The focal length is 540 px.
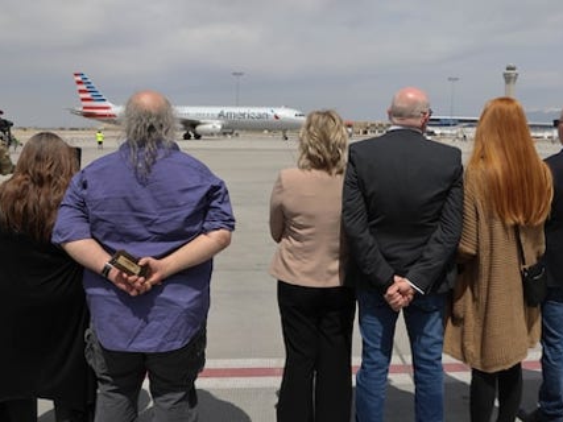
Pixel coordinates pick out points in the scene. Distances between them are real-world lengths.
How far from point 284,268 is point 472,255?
0.95 meters

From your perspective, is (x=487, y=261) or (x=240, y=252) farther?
(x=240, y=252)

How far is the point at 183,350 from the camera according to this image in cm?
237

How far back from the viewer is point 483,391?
2.71 metres

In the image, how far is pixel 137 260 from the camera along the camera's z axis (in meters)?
2.20

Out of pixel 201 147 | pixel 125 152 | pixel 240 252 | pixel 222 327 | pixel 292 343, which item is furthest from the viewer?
pixel 201 147

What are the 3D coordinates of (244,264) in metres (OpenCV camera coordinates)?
(-0.47, 0.69, 7.05)

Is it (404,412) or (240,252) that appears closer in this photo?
(404,412)

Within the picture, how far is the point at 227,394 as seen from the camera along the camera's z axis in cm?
358

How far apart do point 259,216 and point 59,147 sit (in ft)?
25.7

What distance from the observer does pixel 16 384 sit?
8.95ft

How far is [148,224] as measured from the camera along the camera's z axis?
2.26 meters

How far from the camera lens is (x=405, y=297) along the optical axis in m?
2.57

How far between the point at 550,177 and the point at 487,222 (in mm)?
411

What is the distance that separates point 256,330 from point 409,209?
2.59 m

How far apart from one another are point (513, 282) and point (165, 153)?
177cm

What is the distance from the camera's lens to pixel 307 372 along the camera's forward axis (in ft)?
9.29

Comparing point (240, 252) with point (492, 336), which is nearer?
point (492, 336)

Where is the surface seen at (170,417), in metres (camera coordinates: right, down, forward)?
(-0.48, 0.91, 2.43)

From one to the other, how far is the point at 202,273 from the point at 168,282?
160 mm

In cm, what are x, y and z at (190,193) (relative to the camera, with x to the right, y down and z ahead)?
(-37, -7, 227)

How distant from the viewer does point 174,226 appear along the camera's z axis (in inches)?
89.2

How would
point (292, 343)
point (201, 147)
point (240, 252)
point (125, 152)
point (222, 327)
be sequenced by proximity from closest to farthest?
point (125, 152), point (292, 343), point (222, 327), point (240, 252), point (201, 147)
